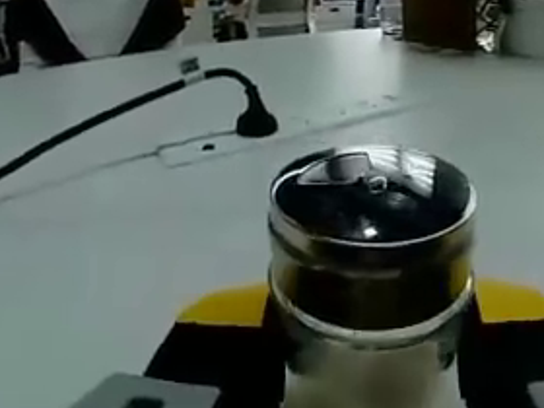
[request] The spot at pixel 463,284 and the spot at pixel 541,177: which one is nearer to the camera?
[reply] The spot at pixel 463,284.
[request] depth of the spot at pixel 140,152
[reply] 13.1 inches.
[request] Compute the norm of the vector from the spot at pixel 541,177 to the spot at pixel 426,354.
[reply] 8.9 inches.
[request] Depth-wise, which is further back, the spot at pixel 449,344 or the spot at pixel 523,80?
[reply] The spot at pixel 523,80.
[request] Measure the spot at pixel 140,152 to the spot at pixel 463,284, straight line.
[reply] 11.7 inches.
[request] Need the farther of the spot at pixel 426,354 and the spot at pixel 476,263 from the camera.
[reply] The spot at pixel 476,263.
